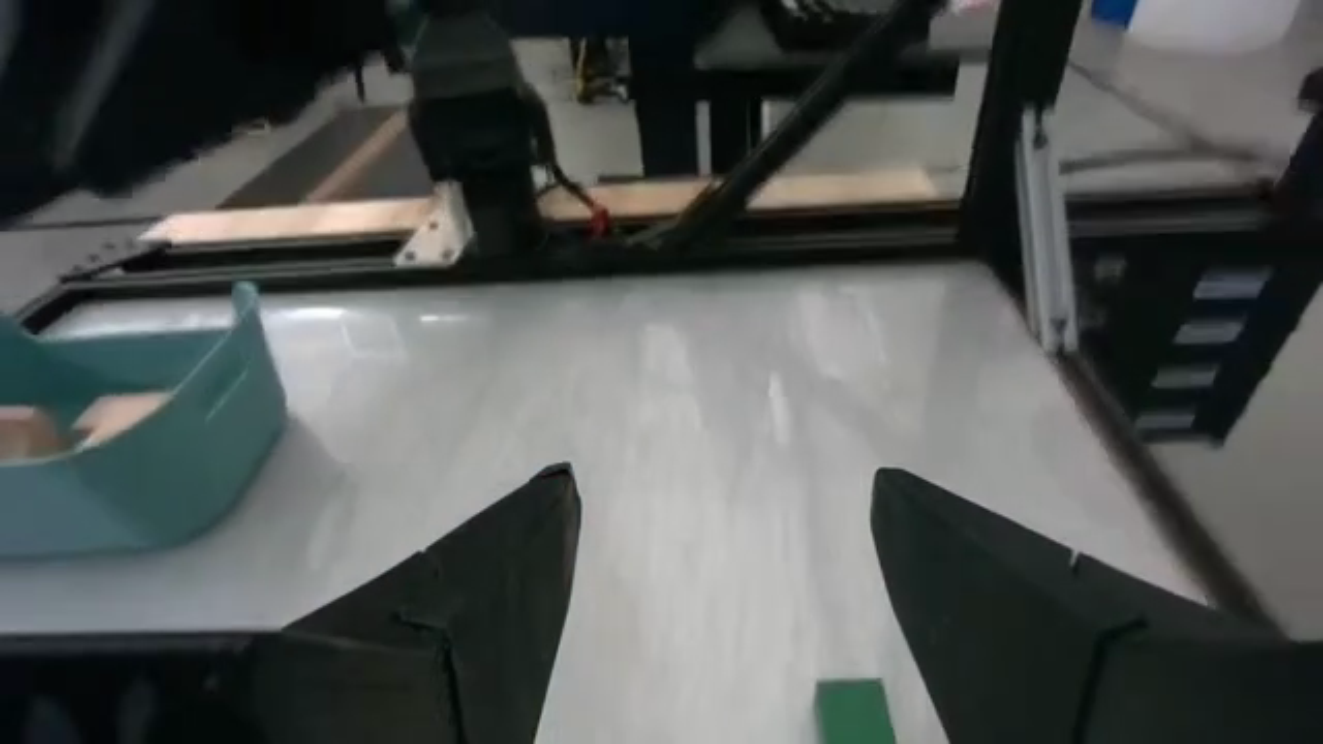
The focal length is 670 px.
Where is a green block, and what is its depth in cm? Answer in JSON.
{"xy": [852, 711], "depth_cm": 24.3}
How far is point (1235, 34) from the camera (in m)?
3.134
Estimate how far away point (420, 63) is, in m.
0.424
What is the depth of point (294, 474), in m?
0.376
